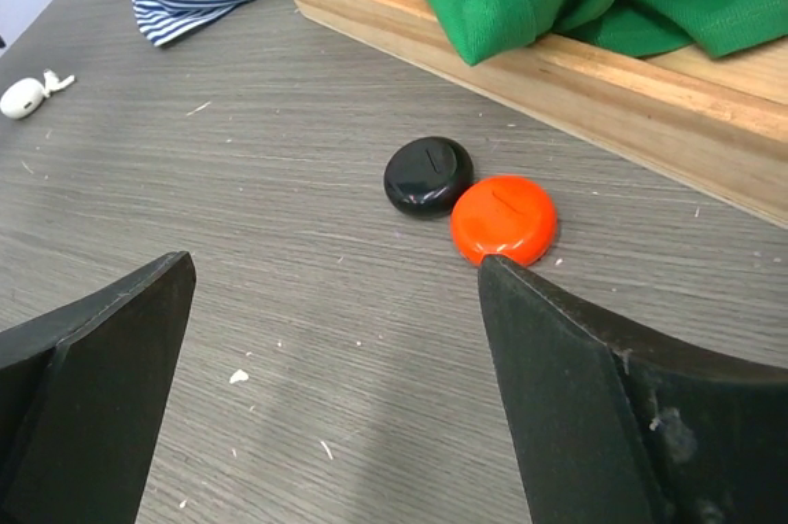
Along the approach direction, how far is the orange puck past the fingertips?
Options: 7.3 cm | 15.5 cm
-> 7.3 cm
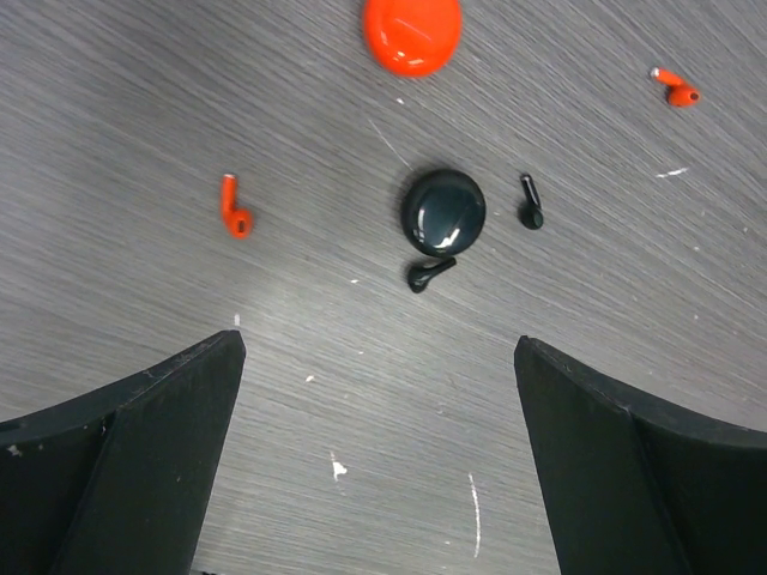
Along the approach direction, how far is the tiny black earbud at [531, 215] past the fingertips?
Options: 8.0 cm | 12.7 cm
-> 12.7 cm
